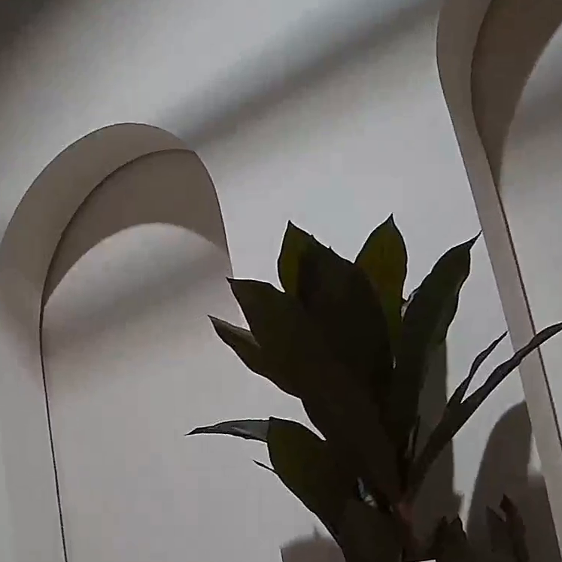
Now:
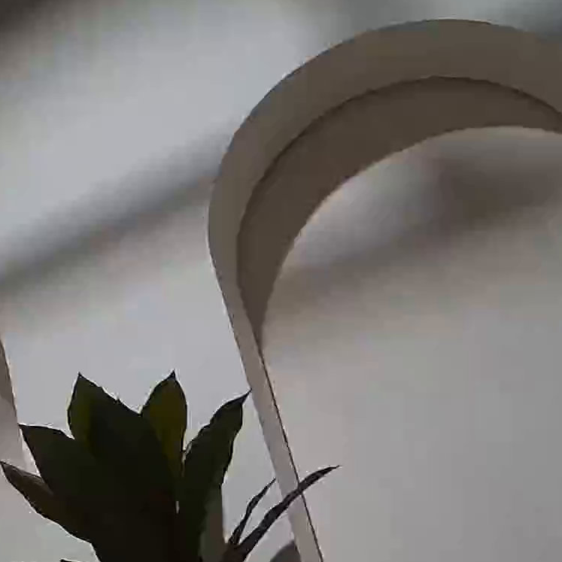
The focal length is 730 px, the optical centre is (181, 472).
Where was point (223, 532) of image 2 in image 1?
[445, 389]
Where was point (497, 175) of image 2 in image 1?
out of view
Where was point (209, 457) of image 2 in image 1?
[430, 310]
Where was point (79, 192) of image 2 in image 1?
[292, 20]
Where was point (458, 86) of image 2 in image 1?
out of view
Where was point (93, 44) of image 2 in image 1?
out of view
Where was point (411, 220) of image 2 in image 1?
out of view
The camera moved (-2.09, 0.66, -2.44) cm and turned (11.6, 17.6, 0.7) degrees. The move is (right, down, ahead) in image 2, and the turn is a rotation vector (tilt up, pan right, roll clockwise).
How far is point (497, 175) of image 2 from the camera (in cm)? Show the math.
Same point in image 1: out of view, so can't triangulate
Depth by eye ≈ 144.2 cm
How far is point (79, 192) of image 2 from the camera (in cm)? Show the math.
Same point in image 1: (292, 20)
Lens distortion: too large to triangulate
Depth by eye ≈ 160.3 cm
